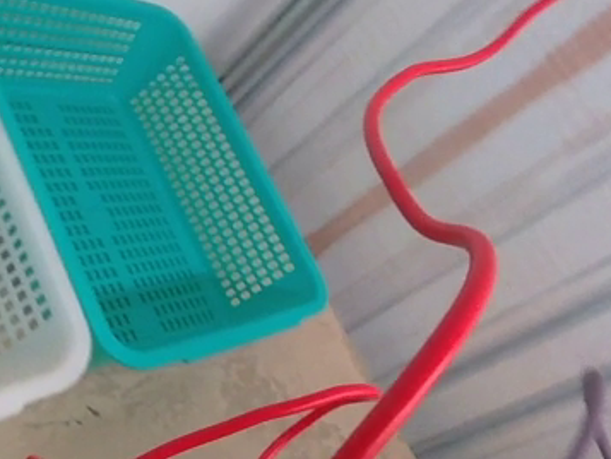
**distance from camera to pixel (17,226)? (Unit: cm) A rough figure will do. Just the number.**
43

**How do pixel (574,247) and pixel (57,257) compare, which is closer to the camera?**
pixel (57,257)

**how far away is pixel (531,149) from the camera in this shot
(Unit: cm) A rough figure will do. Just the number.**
73

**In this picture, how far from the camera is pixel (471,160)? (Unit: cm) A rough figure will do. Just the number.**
77

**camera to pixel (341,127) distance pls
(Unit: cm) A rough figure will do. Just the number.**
85

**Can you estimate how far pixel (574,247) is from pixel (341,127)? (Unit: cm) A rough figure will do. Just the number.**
31

